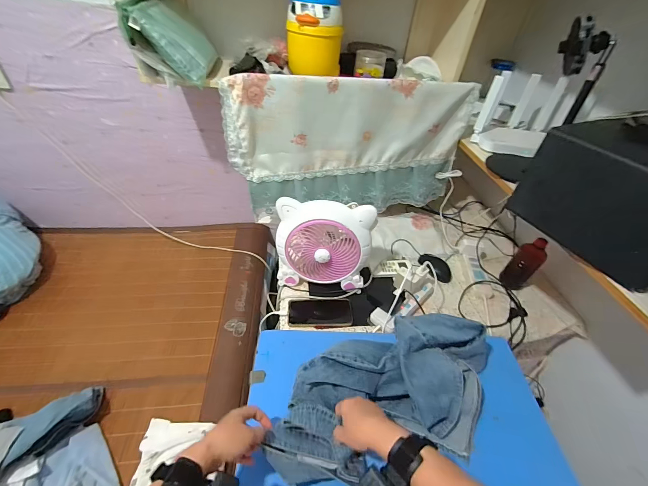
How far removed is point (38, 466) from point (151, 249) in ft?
2.570

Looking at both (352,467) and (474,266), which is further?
(474,266)

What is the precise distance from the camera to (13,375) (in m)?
0.884

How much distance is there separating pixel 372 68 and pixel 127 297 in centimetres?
117.8

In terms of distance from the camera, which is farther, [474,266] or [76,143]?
[76,143]

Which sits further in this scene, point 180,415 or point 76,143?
point 76,143

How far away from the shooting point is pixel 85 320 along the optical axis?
3.446 feet

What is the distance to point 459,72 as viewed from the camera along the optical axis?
845 millimetres

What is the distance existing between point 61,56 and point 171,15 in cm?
44.1

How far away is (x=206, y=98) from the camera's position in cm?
107.4

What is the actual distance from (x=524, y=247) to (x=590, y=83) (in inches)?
15.70

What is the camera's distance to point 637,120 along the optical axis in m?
0.479

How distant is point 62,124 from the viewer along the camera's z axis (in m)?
1.043

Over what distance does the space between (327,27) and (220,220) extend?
0.929 meters

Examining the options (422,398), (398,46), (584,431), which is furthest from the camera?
(398,46)

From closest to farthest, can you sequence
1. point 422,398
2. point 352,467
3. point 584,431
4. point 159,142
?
point 352,467 < point 422,398 < point 584,431 < point 159,142

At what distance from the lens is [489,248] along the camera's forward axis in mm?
955

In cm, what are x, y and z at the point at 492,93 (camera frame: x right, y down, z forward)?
(43.4, -38.4, 76.1)

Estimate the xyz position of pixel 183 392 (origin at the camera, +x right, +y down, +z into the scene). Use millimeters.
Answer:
(-433, 460, 909)

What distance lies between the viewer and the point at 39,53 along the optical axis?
2.924 ft

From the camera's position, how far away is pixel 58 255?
1.239 m

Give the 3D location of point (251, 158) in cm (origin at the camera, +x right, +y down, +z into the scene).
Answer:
(-20.0, -23.4, 81.7)

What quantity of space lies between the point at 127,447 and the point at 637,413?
4.042 ft
